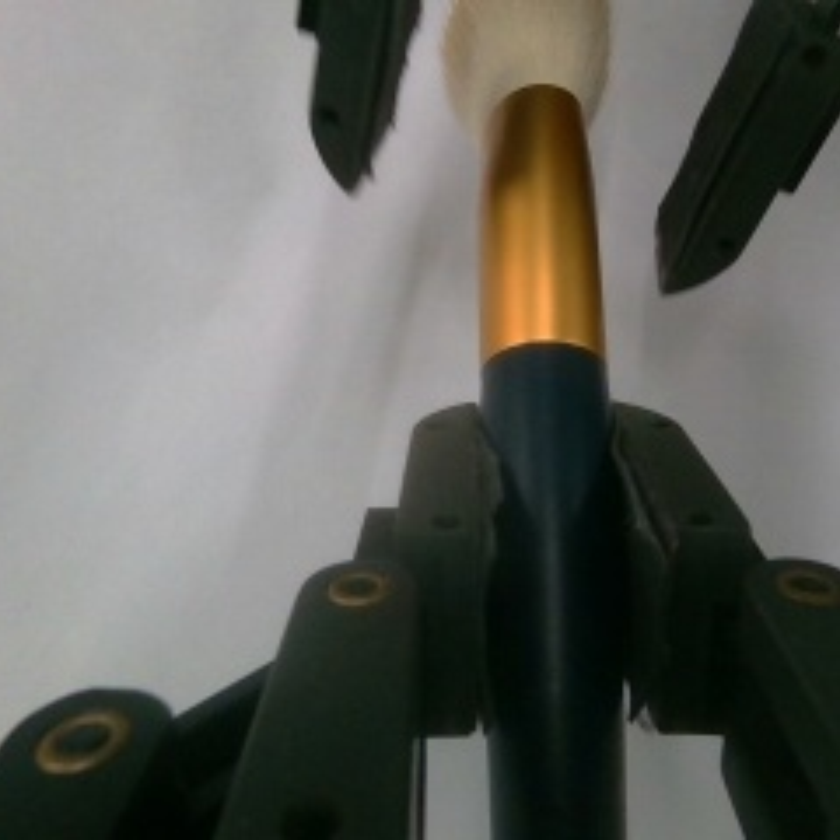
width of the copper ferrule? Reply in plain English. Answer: Approximately 0.5 inches.
